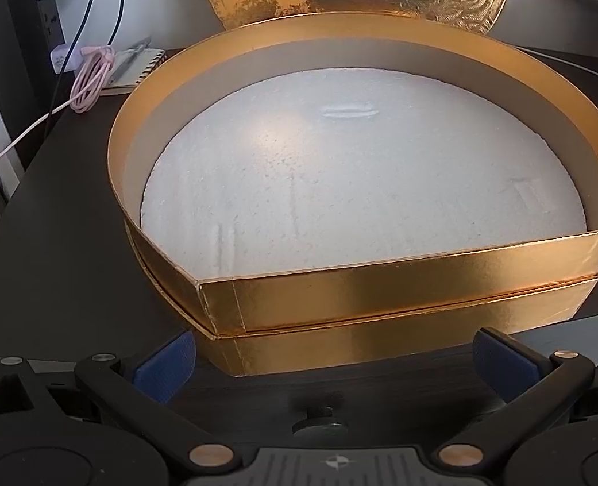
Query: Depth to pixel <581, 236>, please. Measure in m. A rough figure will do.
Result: 0.17 m
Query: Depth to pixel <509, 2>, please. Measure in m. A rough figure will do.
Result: 0.49 m
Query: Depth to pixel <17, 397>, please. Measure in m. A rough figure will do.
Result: 0.08 m
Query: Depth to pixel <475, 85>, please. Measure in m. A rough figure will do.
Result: 0.38 m
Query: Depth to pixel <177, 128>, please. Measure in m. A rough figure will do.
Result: 0.36 m
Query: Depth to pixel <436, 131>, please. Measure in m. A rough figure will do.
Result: 0.35 m
